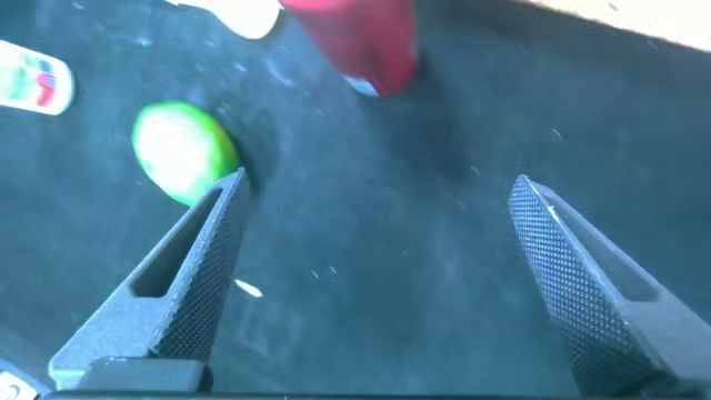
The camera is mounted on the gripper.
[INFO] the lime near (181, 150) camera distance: 243 millimetres
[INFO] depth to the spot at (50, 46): 341 millimetres
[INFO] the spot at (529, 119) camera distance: 237 millimetres
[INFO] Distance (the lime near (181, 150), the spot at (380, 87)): 140 millimetres
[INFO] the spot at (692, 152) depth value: 214 millimetres
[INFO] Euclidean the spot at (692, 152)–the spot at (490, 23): 146 millimetres
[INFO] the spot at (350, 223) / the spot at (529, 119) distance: 142 millimetres
